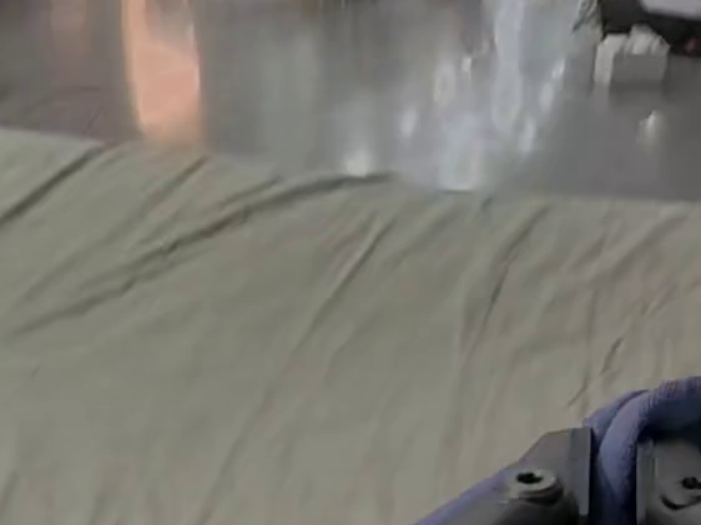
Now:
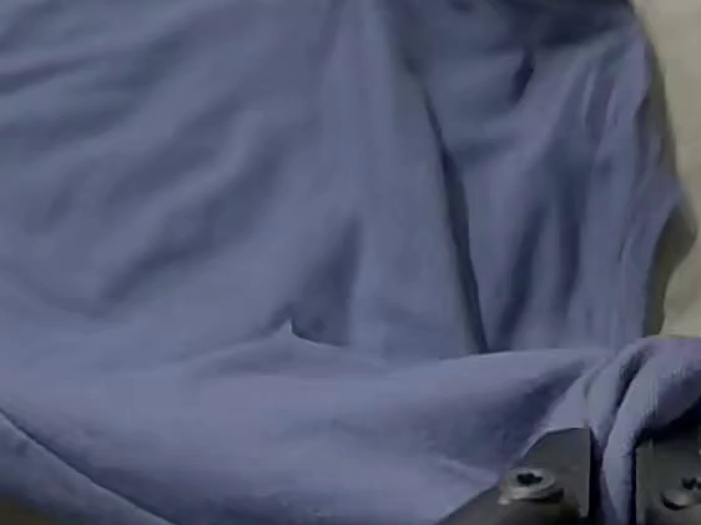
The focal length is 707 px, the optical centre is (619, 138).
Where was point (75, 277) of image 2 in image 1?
out of view
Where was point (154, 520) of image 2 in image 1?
out of view
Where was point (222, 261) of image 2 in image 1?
out of view
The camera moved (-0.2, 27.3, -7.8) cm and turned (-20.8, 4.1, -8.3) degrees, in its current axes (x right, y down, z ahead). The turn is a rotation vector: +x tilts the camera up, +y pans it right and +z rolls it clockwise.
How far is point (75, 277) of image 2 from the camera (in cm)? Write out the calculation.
In image 1: out of view, so can't triangulate
Depth: about 22.3 cm
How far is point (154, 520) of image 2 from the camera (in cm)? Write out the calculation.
In image 1: out of view, so can't triangulate
Depth: about 14.2 cm
